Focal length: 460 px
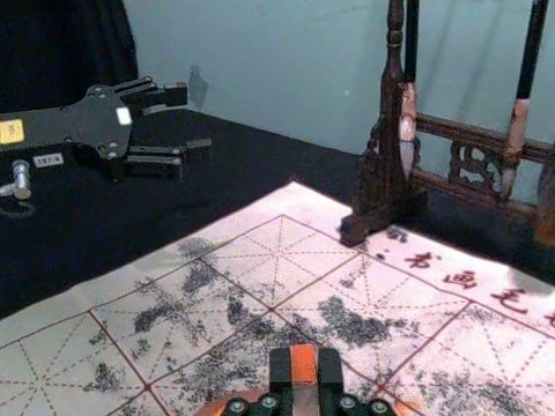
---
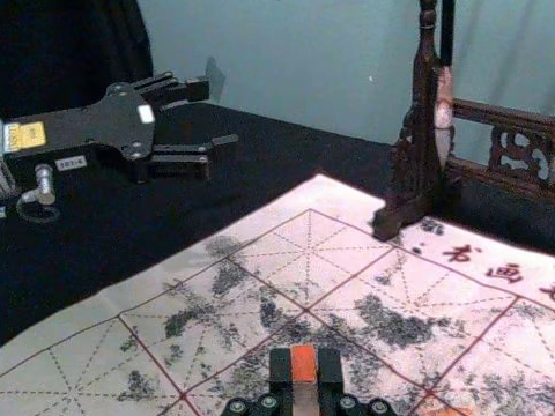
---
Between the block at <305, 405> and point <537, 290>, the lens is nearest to the block at <305, 405>.
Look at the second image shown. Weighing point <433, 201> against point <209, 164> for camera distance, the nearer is point <209, 164>.
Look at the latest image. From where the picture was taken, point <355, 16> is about 0.51 meters away.
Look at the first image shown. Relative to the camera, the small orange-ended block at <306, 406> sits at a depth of 0.14 meters.
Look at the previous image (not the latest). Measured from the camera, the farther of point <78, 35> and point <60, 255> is point <78, 35>.
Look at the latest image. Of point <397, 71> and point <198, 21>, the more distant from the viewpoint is point <198, 21>.
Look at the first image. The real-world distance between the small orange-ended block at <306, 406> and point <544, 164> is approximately 0.20 meters.
